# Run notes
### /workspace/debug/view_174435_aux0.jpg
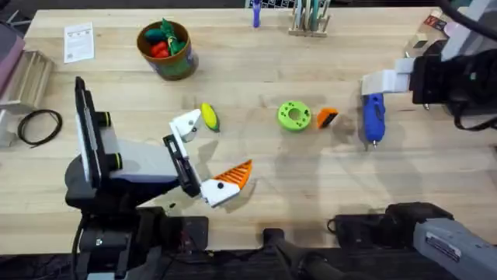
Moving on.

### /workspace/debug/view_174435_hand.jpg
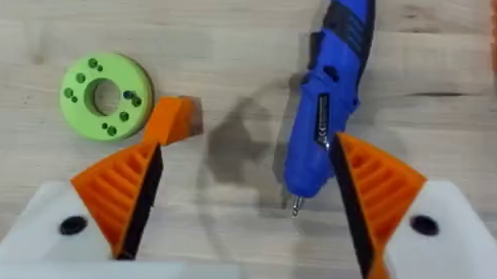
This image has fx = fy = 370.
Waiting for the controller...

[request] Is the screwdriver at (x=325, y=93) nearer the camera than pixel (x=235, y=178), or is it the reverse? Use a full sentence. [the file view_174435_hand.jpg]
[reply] Comparing how far the screwdriver at (x=325, y=93) and pixel (x=235, y=178) are from the camera, the nearer is the screwdriver at (x=325, y=93).
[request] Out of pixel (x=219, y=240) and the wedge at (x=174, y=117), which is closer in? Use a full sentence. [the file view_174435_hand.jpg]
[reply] Of the wedge at (x=174, y=117) and pixel (x=219, y=240), the one nearer the lens is the wedge at (x=174, y=117).
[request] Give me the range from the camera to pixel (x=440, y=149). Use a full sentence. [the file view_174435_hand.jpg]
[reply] From where the picture was taken, pixel (x=440, y=149) is about 0.368 m away.
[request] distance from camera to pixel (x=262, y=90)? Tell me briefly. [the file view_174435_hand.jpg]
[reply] The depth of pixel (x=262, y=90) is 0.372 m.
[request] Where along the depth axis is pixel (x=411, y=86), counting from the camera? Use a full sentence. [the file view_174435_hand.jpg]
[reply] Seen from the camera, pixel (x=411, y=86) lies at a depth of 0.364 m.
